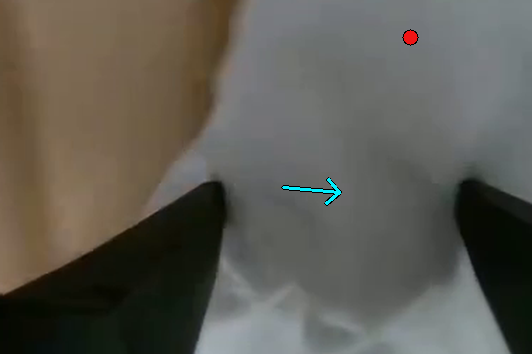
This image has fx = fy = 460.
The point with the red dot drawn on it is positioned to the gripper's right.
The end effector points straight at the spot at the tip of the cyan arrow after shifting 0.001 m left and 0.002 m up.
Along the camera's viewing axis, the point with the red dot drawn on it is 0.102 m out.
